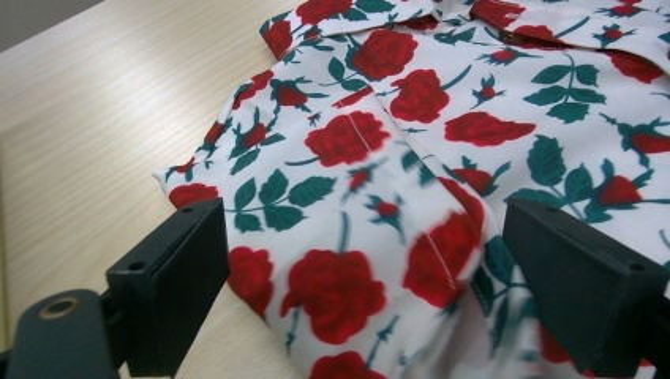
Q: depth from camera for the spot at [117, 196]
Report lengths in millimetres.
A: 178 millimetres
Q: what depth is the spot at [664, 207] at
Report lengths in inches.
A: 4.5 inches
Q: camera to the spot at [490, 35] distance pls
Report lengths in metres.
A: 0.184 metres
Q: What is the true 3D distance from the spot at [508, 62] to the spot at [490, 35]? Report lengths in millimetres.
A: 26 millimetres
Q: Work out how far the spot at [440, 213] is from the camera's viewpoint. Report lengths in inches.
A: 4.0 inches
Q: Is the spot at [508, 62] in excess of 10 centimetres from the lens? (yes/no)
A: yes
